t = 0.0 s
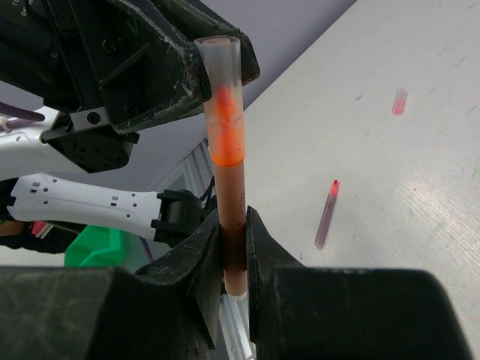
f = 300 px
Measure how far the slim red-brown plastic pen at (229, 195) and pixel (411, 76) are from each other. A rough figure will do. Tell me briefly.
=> I'd say 46 cm.
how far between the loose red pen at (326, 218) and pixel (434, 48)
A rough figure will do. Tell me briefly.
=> Roughly 31 cm.
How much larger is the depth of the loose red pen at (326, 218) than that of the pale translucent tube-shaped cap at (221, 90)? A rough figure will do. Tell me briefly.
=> 35 cm farther.
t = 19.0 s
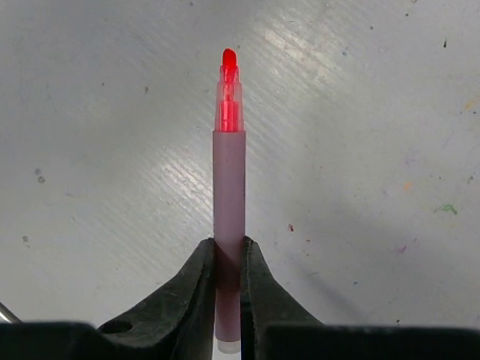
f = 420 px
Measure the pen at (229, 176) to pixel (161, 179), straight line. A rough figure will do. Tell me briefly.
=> About 10 cm, straight-line.
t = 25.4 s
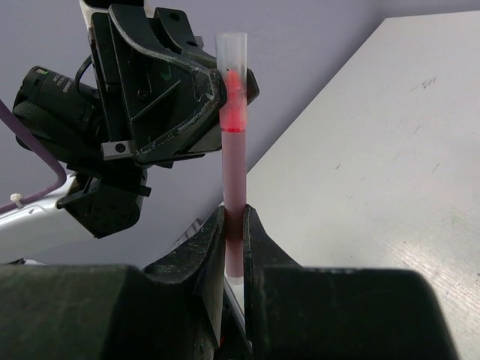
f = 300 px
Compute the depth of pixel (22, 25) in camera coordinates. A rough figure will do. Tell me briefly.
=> Somewhere near 51 cm.
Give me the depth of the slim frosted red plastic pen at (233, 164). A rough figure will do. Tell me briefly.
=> 13 cm from the camera.
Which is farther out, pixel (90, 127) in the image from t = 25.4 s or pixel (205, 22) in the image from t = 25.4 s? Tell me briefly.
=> Looks like pixel (205, 22) in the image from t = 25.4 s.
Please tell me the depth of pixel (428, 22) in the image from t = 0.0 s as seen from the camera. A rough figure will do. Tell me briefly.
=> Its depth is about 47 cm.
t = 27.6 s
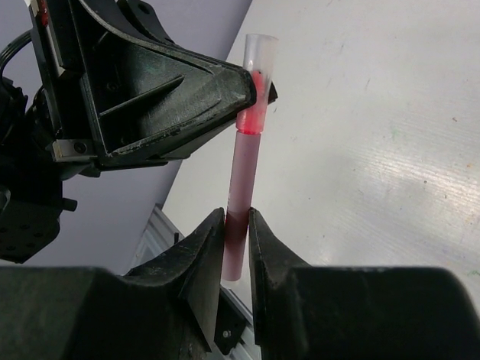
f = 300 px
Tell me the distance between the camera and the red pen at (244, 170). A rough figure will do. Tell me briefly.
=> About 13 cm from the camera.
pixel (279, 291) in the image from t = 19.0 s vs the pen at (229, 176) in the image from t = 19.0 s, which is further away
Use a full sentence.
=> The pen at (229, 176) in the image from t = 19.0 s sits farther back.
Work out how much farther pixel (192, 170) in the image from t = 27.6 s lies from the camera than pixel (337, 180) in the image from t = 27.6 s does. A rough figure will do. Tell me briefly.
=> Something like 26 cm.
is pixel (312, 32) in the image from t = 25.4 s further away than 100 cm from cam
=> No
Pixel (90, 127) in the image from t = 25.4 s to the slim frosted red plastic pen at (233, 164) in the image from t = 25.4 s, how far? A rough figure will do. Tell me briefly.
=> About 17 cm apart.
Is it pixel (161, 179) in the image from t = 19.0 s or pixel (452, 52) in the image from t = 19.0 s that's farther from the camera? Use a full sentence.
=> Pixel (161, 179) in the image from t = 19.0 s is the farther one.
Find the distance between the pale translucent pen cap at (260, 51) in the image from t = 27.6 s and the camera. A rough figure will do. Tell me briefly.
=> Looks like 12 cm.
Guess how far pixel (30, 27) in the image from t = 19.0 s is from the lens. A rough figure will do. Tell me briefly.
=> 24 cm or so.
